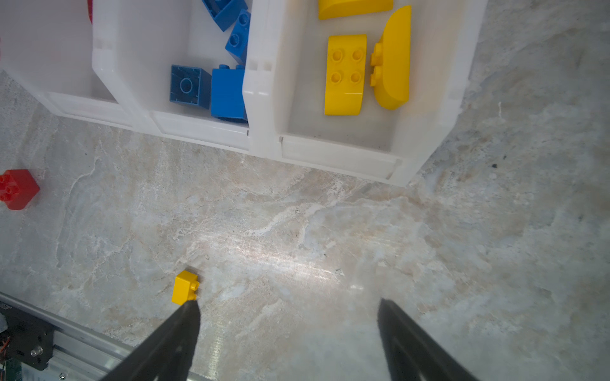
### Is it untrue that the yellow lego seen at (346, 62) is not left of the blue lego seen at (191, 80)?
no

### Sorting the image centre and the small yellow plastic brick seen at (187, 284) by x descending, which comes first, the object or the centre?
the centre

### Is the small yellow plastic brick seen at (187, 284)'s pixel column index in the image higher than the yellow lego seen at (346, 62)'s?
no

### Suppose the photo fades out column by column, beginning on the left. Is the blue lego seen at (191, 80) gone before the middle of the picture?
yes

